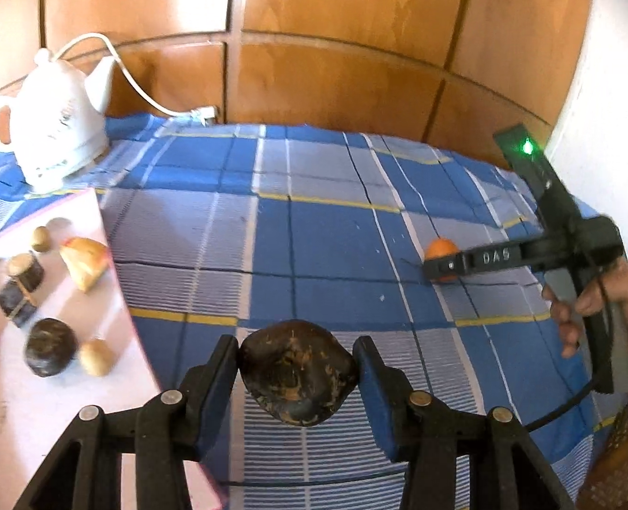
[request] Guess how far the desk near 321,239 is from the lens. Report lengths in mm.
[reply] 274
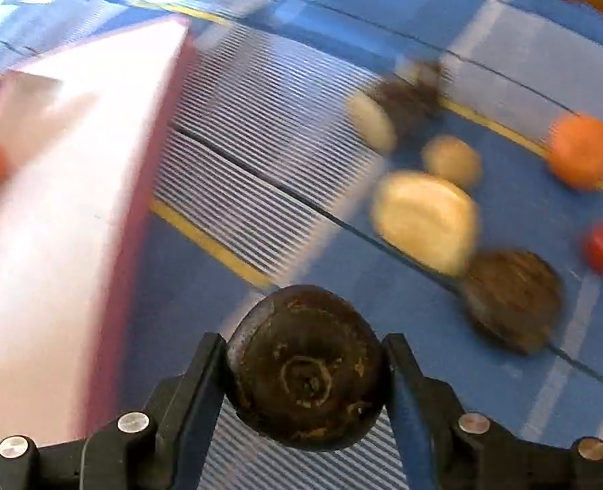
[request] Guess how far the spot at 240,95 is from the lens. Report lengths in mm.
[reply] 252
